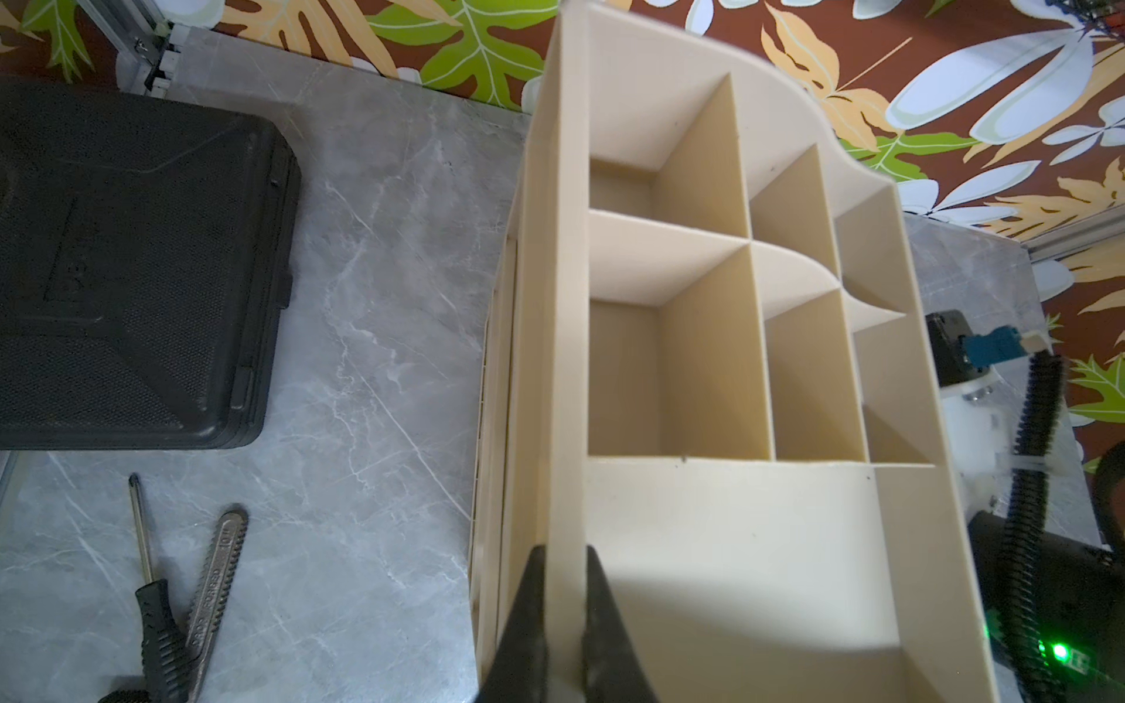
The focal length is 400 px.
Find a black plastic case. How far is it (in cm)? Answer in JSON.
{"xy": [150, 191], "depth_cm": 26.8}
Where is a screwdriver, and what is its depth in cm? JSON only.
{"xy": [166, 665], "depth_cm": 24.8}
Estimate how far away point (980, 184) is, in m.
0.530
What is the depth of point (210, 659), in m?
0.269
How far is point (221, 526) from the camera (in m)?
0.284
